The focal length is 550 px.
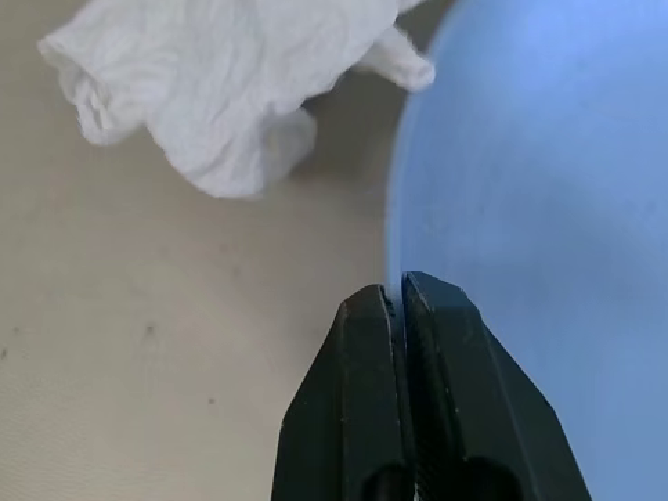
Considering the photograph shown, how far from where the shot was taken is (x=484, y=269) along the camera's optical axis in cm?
11.3

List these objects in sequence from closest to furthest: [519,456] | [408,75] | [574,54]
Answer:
[519,456] → [408,75] → [574,54]

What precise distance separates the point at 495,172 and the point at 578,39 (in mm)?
39

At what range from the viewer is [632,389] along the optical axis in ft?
0.38

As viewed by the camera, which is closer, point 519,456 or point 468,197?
point 519,456

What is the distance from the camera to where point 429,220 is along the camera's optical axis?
0.360 ft

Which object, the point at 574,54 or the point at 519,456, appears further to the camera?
the point at 574,54

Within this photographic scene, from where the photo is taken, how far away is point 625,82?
127 millimetres

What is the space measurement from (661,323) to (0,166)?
159 mm

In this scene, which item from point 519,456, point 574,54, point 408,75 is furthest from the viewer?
point 574,54

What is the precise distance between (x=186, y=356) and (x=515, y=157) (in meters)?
0.09

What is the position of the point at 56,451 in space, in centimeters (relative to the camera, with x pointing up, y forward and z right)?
(-4.7, 12.7, -6.5)

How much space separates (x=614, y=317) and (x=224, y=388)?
0.294 ft

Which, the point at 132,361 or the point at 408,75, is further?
the point at 132,361

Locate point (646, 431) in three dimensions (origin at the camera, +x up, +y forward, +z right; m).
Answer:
(-0.038, 0.113, 0.066)

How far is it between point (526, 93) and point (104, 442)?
0.411 feet

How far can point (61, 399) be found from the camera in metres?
0.13

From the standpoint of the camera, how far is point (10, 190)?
5.30 inches

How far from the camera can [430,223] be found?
0.11 m

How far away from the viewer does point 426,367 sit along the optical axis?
0.07 m

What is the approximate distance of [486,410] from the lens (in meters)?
0.06

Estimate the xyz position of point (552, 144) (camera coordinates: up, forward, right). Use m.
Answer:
(0.024, 0.122, 0.049)

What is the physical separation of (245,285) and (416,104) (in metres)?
0.06
